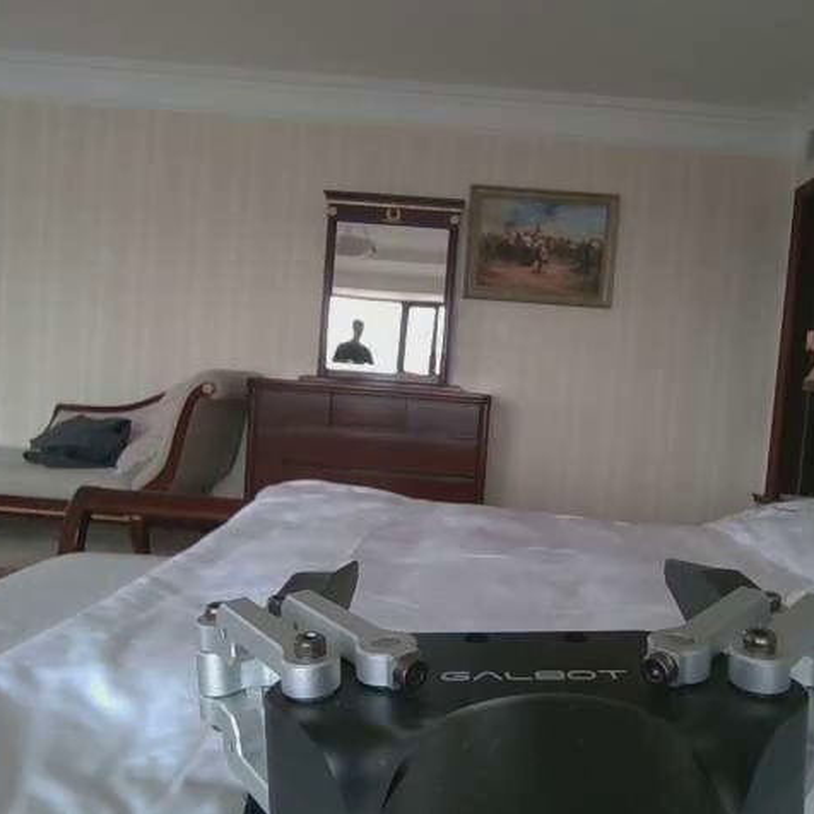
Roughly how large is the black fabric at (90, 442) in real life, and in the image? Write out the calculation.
Physical size ≈ 44.7 cm
Edge pixels: (31, 442), (127, 442)
Apparent size = 127 − 31 = 96 px
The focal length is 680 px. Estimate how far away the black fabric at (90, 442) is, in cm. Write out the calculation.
Depth = focal length × physical size / apparent size = 680 × 44.7 / 96 = 316.6 cm
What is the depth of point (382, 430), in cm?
323.5
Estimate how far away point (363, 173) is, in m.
3.651
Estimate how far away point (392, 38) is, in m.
3.144
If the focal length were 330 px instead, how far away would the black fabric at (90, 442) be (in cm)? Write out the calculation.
Depth = focal length × physical size / apparent size = 330 × 44.7 / 96 = 153.7 cm
